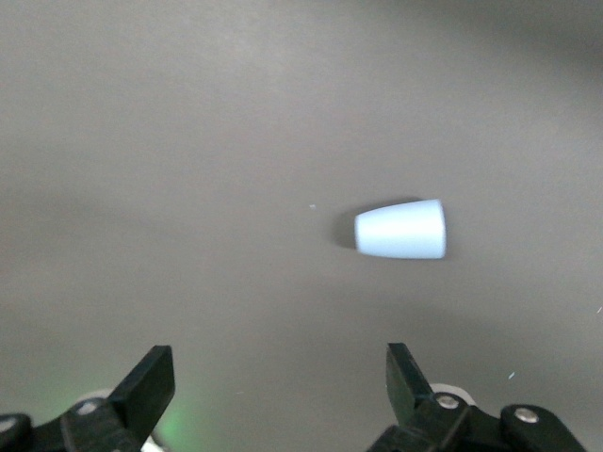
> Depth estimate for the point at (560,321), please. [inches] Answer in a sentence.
Along the camera's viewing axis, the point at (560,321) is 21.2 inches out.
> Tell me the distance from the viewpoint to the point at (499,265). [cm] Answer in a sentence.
The point at (499,265) has a depth from the camera of 52.5 centimeters.
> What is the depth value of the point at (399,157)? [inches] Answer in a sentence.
The z-distance from the camera to the point at (399,157) is 19.6 inches.
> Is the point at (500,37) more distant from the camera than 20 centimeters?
Yes.
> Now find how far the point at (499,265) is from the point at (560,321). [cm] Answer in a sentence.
The straight-line distance between the point at (560,321) and the point at (499,265) is 13.1 centimeters.
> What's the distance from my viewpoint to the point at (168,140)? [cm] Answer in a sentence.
The range from the camera to the point at (168,140) is 51.9 centimeters.
